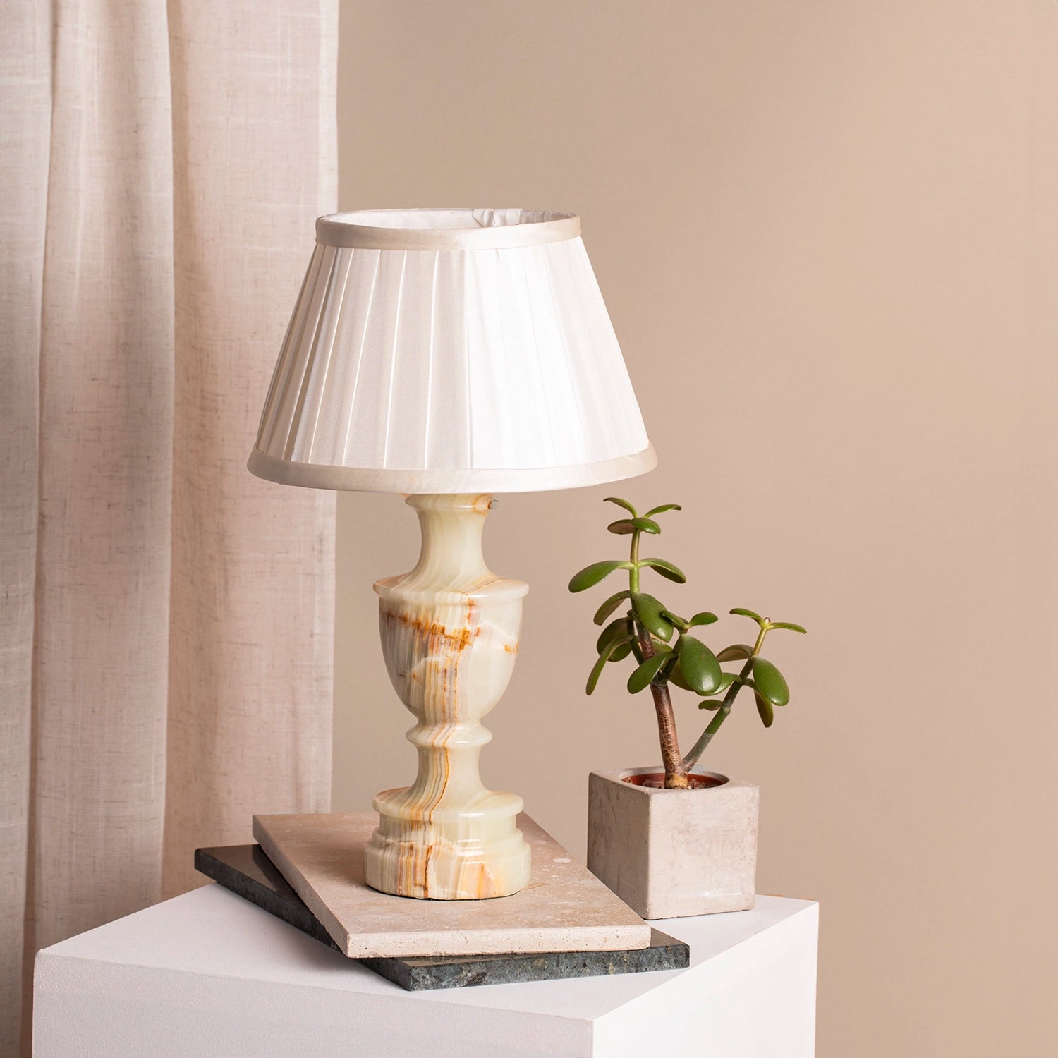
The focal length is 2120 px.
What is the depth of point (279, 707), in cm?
172.5
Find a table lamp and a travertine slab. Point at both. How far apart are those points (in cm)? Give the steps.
Table lamp: at (450, 436), depth ~ 125.3 cm
Travertine slab: at (444, 924), depth ~ 128.1 cm
Gap in the image plane ~ 29.4 cm
Depth gap = 128.1 - 125.3 = 2.8 cm
Straight-line distance = sqrt(gap in the image plane**2 + depth gap**2) = sqrt(29.4**2 + 2.8**2) = 29.5 cm
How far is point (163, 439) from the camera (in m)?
1.707
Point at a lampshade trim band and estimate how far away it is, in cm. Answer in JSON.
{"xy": [450, 477], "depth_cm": 124.8}
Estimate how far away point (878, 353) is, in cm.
177.8
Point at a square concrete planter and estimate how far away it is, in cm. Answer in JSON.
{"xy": [673, 843], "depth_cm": 139.3}
